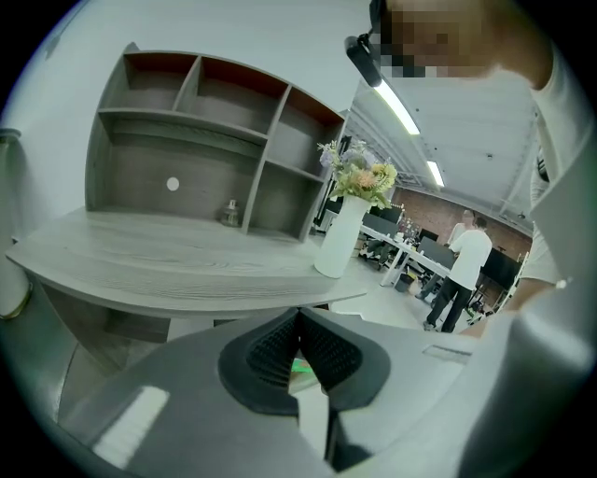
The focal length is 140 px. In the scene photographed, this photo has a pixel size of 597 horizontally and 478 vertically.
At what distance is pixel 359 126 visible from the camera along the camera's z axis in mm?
2542

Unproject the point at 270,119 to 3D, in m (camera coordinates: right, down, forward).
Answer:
(-0.106, -0.462, 0.445)

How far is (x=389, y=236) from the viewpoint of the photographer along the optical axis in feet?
6.832

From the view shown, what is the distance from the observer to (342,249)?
377 mm

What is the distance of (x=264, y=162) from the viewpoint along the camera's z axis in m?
0.410

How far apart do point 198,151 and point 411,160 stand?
4.463m

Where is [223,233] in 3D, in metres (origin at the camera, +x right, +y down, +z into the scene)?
(-0.247, -0.016, 0.437)

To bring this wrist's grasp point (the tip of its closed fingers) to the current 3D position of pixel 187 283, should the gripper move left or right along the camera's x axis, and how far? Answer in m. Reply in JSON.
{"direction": "left", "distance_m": 0.200}

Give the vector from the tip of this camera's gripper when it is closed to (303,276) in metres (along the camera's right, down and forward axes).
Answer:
(0.008, 0.045, 0.246)

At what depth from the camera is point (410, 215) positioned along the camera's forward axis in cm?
394.8

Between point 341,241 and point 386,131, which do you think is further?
point 386,131

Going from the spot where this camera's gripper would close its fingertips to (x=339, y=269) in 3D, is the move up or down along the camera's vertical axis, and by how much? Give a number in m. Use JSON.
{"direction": "down", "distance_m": 0.036}

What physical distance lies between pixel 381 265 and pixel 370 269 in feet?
0.986

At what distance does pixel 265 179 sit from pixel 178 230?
0.369 meters

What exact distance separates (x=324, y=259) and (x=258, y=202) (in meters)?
0.365

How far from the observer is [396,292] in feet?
6.516

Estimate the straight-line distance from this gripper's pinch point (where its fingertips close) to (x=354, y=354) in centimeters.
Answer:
6.2

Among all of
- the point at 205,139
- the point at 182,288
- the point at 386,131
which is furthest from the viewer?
the point at 386,131

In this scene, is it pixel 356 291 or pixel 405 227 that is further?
pixel 405 227

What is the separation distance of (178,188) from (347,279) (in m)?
0.675

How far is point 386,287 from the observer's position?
2087 mm

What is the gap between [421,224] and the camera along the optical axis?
365.3 centimetres

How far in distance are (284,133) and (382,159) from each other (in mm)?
4391

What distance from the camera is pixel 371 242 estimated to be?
2833 mm

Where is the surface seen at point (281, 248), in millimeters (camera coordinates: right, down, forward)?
(-56, 35, 483)

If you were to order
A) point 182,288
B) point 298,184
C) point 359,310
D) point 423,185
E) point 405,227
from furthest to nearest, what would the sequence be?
point 423,185, point 405,227, point 359,310, point 298,184, point 182,288
